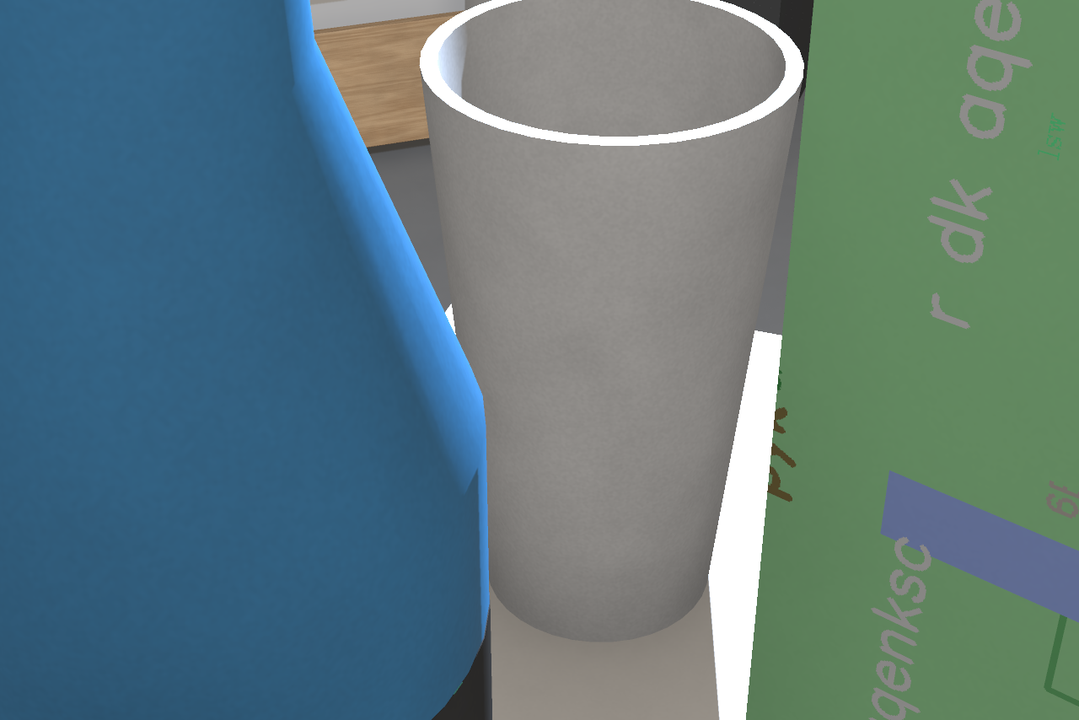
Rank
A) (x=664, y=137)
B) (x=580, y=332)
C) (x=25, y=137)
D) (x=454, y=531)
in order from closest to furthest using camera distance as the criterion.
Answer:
(x=25, y=137), (x=454, y=531), (x=664, y=137), (x=580, y=332)

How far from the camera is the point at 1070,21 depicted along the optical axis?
129 mm

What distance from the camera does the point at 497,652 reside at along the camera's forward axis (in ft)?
1.121

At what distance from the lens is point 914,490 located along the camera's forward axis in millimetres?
159

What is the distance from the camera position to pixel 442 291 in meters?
1.625

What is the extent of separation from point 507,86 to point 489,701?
16.3 centimetres

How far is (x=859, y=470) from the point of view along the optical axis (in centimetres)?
16.2

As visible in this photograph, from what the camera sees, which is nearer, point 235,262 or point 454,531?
point 235,262

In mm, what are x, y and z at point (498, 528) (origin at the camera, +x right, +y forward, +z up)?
(-8, 339, -33)

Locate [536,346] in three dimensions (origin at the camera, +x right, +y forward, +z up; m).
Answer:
(-0.001, 0.301, 0.002)

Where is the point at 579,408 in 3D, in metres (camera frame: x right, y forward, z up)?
(0.007, 0.307, -0.009)

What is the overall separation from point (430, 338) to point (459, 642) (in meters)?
0.031

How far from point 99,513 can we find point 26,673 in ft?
0.058

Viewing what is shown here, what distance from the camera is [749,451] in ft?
1.300

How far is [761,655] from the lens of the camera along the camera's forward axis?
0.598 feet

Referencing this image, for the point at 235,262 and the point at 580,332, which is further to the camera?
the point at 580,332

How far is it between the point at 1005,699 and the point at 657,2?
0.619ft

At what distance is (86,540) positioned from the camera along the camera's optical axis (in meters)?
0.144

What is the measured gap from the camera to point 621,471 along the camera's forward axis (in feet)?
1.036

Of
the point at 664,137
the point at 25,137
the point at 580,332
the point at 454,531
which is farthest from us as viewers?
the point at 580,332

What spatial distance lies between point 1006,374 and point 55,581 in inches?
3.20
